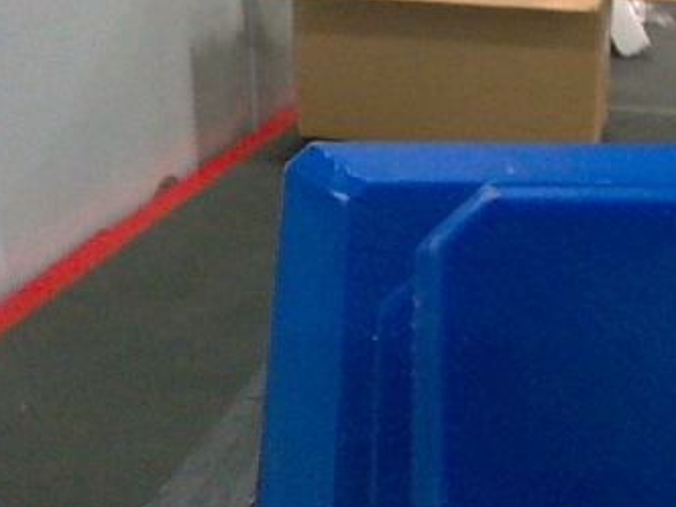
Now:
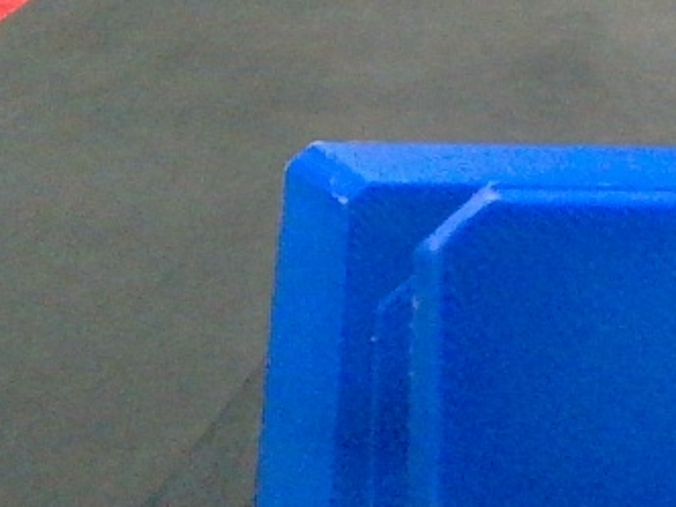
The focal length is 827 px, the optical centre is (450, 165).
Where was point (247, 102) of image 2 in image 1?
hidden
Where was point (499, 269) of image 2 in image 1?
moved
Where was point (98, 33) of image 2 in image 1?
[180, 279]
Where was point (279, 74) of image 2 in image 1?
hidden
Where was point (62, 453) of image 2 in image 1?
out of view
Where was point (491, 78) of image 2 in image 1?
hidden
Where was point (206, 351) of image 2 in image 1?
out of view
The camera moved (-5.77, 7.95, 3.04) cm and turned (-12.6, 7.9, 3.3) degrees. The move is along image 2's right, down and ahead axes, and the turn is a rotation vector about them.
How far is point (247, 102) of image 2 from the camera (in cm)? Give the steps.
Match in image 1: hidden, so can't triangulate
Estimated depth ≈ 66.1 cm
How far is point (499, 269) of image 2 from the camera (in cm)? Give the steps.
Match in image 1: it moved, so can't triangulate
Estimated depth ≈ 6.3 cm
